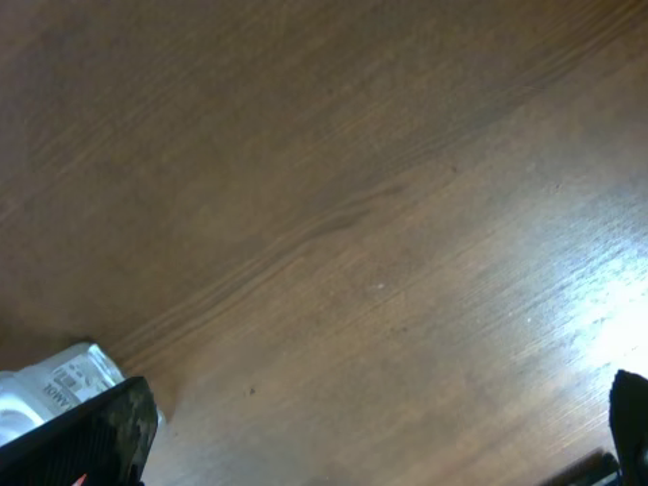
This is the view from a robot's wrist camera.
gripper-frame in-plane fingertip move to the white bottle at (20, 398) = 0.242 meters to the left and 0.154 meters down.
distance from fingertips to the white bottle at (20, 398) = 0.326 meters.
